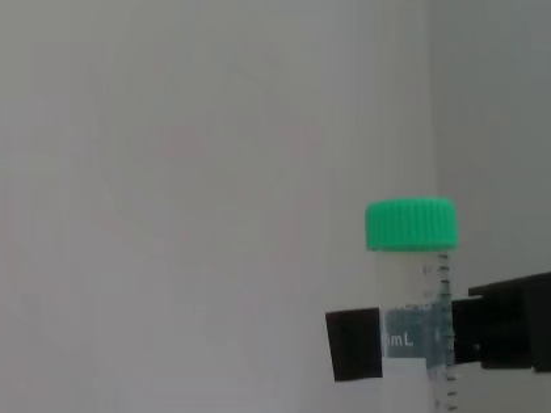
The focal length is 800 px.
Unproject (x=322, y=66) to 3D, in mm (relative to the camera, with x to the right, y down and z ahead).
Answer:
(49, -147, 837)

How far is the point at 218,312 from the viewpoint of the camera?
663 mm

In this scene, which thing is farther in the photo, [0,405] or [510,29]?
[510,29]

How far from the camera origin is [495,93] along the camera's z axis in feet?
3.48

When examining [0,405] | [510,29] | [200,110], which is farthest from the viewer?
[510,29]

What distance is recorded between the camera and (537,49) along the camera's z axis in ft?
3.38

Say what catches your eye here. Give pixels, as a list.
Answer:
- tube (411, 226)

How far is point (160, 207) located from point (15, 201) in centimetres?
13.9

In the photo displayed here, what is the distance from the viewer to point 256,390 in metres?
0.71

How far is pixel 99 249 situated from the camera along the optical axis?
21.49 inches

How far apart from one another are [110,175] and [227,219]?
5.79 inches

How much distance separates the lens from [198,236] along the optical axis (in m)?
0.64

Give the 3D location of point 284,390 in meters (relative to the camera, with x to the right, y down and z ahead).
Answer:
(0.008, 0.170, 0.745)

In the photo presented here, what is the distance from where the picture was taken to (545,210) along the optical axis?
103.7 centimetres

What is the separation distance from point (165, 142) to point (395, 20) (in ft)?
1.62

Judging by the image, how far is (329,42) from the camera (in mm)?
854

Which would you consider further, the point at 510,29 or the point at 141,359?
the point at 510,29

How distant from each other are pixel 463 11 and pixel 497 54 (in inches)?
2.97
